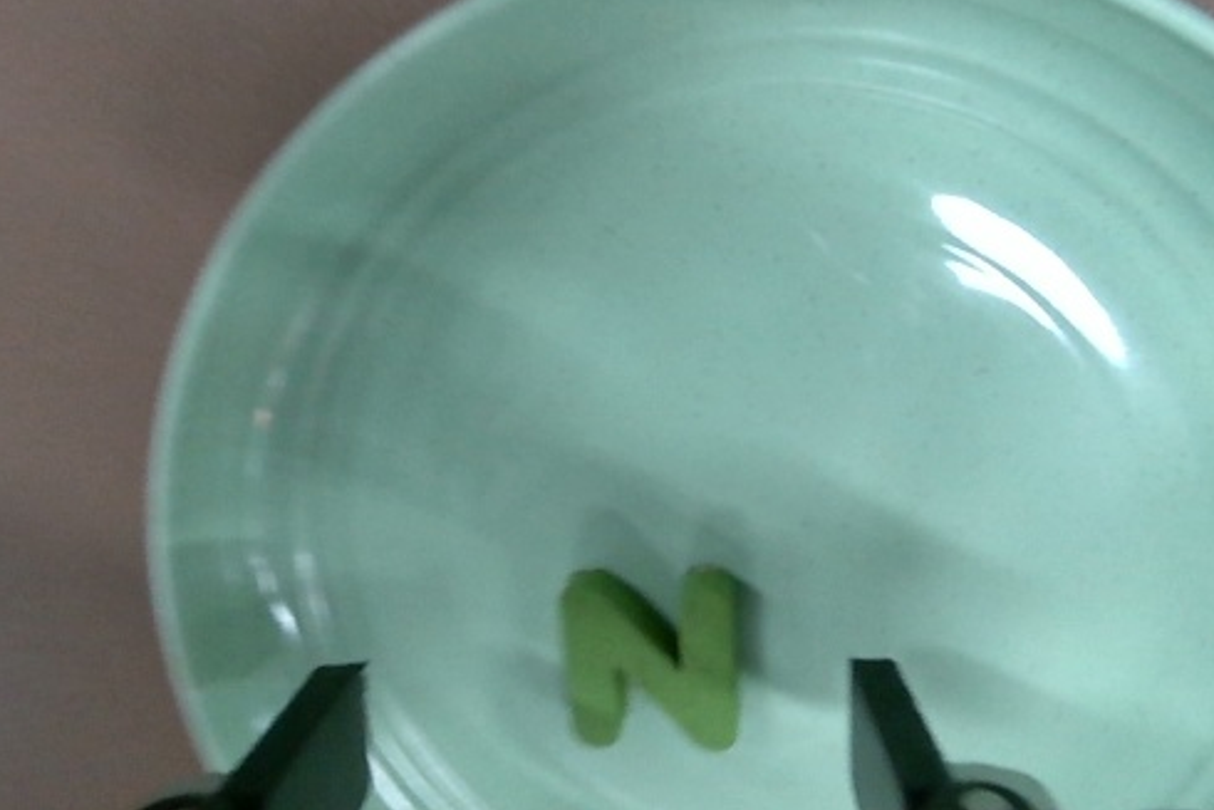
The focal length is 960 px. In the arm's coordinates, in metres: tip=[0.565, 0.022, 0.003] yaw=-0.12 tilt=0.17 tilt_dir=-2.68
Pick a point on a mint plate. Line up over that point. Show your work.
Mint plate: pixel (365, 236)
Where the gripper would land: (606, 689)
Gap right in the picture ≈ -0.035 m
Gap up in the picture ≈ 0.078 m
Picture right, in the arm's axes = (cos(yaw), sin(yaw)) = (cos(-0.12), sin(-0.12)) = (0.993, -0.120)
Picture up, in the arm's axes = (-sin(yaw), cos(yaw)) = (0.120, 0.993)
Move = gap right · picture right + gap up · picture up = -0.035 · (0.993, -0.120) + 0.078 · (0.120, 0.993) = (-0.025, 0.082) m
Goal = tip + move = (0.565, 0.022) + (-0.025, 0.082) = (0.540, 0.104) m
Distance to move = √((-0.025)² + 0.082²) = 0.086 m
Already lined up (within 0.02 m)? 0.086 ≥ 0.02, so no
